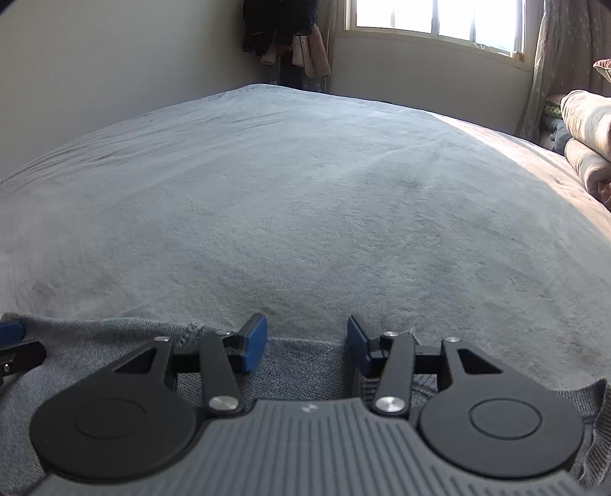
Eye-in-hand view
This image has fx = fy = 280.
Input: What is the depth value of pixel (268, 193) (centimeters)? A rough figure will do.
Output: 29
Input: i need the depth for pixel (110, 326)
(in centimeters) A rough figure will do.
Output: 14
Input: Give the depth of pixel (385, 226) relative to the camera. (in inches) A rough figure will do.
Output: 10
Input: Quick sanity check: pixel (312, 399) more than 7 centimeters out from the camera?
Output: Yes
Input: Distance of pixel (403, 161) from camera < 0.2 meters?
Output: No
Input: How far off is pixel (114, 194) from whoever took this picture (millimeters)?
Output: 295
